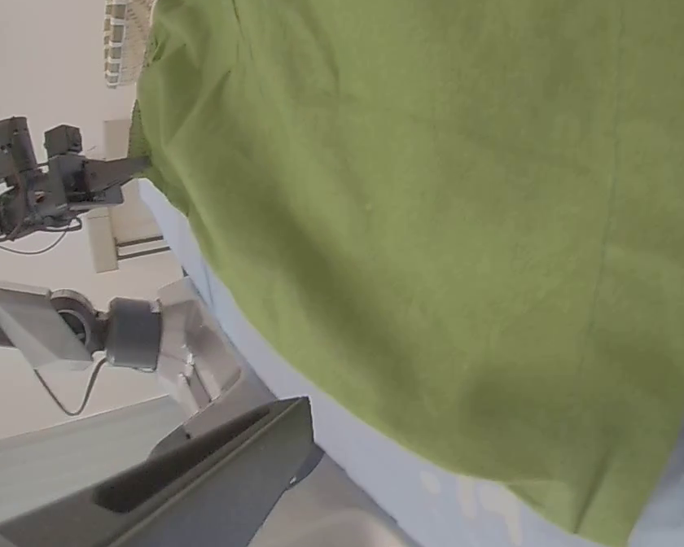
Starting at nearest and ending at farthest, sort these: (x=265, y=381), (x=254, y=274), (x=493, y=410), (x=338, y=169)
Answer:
(x=493, y=410), (x=338, y=169), (x=254, y=274), (x=265, y=381)

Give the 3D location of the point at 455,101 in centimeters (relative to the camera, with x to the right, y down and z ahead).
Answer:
(2.4, -3.9, 8.8)

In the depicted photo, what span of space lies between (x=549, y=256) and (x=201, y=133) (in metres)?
0.20

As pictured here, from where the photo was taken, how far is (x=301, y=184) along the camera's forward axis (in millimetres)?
160

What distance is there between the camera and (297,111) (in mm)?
150

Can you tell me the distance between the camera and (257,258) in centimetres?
17.5

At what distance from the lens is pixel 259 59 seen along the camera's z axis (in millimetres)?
170

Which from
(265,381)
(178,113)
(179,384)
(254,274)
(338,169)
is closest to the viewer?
(338,169)

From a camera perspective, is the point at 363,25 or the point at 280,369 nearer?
the point at 363,25

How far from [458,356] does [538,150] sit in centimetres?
5.9

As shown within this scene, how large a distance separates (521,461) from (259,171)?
0.15 meters

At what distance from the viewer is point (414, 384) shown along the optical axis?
0.405 ft

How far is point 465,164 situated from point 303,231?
0.08m

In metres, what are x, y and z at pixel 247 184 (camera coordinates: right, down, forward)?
(-0.043, -0.038, 0.191)

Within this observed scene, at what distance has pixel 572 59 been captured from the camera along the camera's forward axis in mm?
63

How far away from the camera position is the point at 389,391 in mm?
129

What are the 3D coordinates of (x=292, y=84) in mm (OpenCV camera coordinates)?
(-21, -68, 150)

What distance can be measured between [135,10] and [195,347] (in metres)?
0.39

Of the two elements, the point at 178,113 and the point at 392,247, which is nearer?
the point at 392,247

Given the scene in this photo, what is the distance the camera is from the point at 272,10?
0.502 ft

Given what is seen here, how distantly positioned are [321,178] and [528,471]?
0.357 ft

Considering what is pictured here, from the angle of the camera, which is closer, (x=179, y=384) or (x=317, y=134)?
(x=317, y=134)

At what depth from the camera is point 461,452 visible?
10.9 cm
